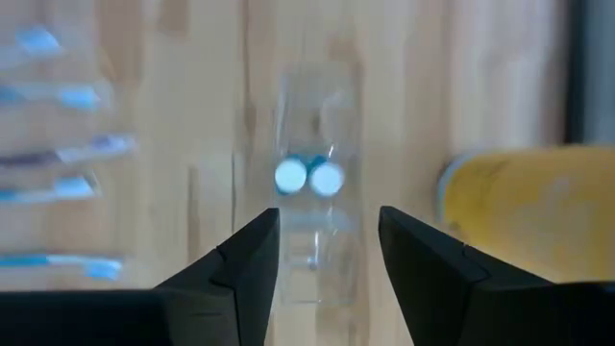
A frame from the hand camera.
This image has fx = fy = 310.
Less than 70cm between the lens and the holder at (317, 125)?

Yes

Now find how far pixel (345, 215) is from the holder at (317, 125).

Roughly 10.0cm in a straight line.

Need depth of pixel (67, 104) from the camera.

Depth: 29.9cm.

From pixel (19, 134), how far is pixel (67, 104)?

Estimated: 5.4cm.

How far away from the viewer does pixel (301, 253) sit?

About 33.1cm.

